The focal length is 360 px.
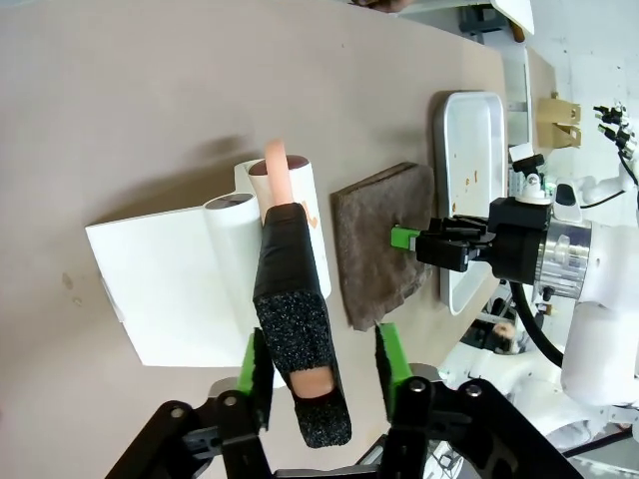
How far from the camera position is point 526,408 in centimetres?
72.3

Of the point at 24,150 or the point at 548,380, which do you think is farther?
the point at 548,380

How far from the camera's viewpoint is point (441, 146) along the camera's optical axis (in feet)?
1.552

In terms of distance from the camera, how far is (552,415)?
0.686 meters

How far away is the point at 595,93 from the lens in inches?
98.78

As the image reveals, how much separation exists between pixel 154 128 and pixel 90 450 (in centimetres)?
22.7

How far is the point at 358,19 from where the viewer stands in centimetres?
31.7

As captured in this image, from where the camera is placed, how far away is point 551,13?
2456 mm

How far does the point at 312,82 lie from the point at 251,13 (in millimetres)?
84

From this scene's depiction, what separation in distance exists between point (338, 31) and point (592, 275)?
0.329 meters

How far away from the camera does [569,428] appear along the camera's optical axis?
0.709 metres

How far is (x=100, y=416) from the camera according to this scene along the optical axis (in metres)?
0.199

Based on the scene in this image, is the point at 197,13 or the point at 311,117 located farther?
the point at 311,117

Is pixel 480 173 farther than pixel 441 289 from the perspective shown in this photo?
Yes

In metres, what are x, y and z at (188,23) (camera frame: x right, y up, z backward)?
(-0.093, 0.158, -0.194)

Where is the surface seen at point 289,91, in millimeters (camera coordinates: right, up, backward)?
(-31, 137, -274)

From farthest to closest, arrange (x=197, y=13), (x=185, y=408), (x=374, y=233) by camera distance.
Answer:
(x=374, y=233)
(x=197, y=13)
(x=185, y=408)

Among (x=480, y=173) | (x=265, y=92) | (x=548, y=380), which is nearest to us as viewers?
(x=265, y=92)

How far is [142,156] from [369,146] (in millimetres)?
243

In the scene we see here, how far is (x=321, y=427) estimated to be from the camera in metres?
0.132

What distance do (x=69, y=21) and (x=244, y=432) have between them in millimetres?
227

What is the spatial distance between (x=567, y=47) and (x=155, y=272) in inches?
156.49

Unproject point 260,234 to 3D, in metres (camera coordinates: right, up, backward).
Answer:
(-0.031, 0.011, -0.163)
